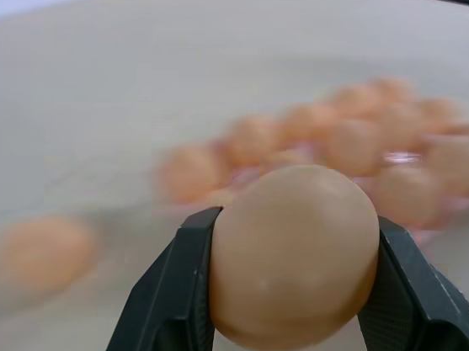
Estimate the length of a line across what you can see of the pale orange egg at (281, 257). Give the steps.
Physical span ≈ 3.6 cm
Edges: (212, 253), (376, 264)
Span in the image = sqrt((376 - 212)^2 + (264 - 253)^2) = 164 px
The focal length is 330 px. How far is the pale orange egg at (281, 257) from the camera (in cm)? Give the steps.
Depth = focal length * physical span / span in the image = 330 * 3.6 / 164 = 7.2 cm
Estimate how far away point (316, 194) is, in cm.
7.3
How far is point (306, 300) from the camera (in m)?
0.066
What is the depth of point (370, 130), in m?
0.213
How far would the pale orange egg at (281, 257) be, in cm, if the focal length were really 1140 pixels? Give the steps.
Depth = focal length * physical span / span in the image = 1140 * 3.6 / 164 = 25.0 cm
